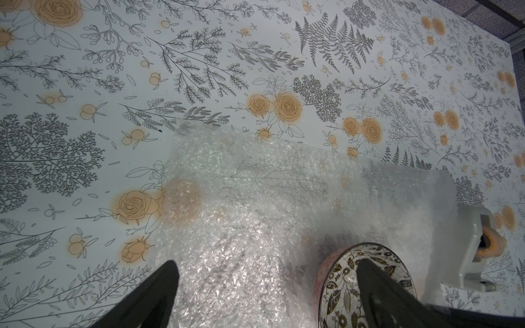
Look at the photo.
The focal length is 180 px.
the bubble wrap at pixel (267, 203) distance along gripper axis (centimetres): 11.5
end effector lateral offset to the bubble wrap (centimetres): right: 0.2
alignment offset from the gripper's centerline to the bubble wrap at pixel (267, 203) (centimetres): right: 0.2, down: 5.2
